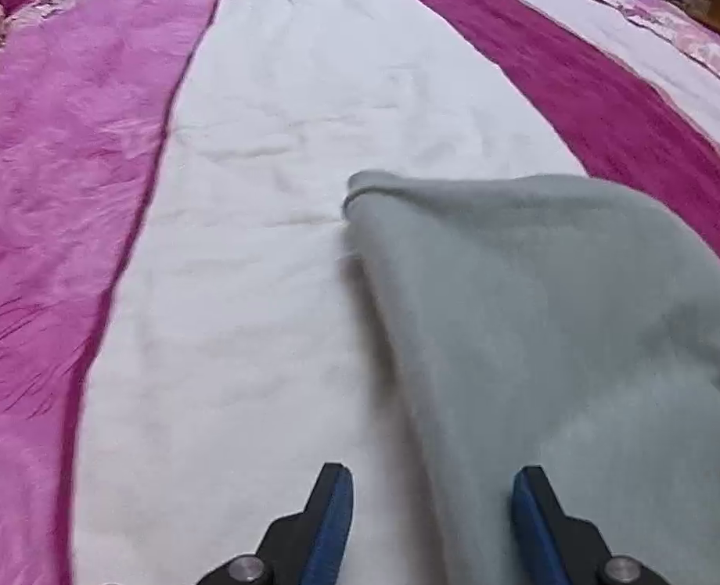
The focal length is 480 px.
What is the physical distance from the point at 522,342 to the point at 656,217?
0.095 m

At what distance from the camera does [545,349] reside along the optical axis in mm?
151

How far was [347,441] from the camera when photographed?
0.162m

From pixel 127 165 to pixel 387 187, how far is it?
0.211 meters

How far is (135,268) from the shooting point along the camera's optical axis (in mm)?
228

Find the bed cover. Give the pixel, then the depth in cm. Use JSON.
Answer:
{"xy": [18, 290], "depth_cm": 22.1}

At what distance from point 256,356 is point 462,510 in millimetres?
104

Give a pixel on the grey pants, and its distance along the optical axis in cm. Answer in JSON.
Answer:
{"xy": [566, 329], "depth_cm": 15.5}

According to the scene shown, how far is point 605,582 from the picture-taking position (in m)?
0.062

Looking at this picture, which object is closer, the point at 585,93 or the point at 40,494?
the point at 40,494

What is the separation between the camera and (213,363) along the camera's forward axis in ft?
0.606

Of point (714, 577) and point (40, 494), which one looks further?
point (40, 494)

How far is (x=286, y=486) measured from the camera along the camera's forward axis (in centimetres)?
15.0

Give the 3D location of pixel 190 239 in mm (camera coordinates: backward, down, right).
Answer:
(-240, -29, -89)

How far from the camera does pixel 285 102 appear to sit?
341 mm

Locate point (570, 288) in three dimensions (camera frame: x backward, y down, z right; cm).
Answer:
(-16.4, -0.3, 7.6)

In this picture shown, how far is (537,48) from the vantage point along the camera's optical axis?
451mm

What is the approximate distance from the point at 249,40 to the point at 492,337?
0.439 meters
